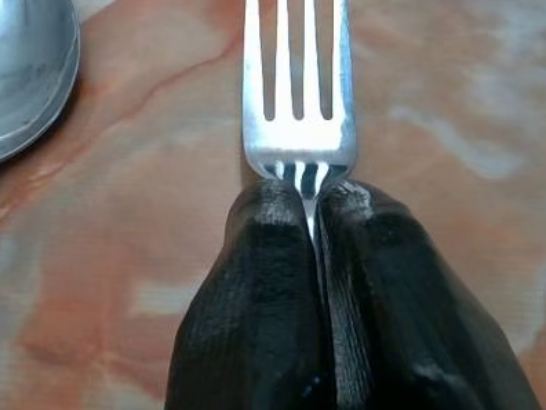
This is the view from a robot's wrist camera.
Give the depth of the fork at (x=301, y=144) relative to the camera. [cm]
13.5 cm.

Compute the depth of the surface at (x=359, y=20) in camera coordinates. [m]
0.155 m.

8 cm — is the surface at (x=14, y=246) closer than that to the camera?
Nope.

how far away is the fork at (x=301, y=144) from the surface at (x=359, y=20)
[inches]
1.7 in.

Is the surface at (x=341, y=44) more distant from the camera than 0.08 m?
Yep.

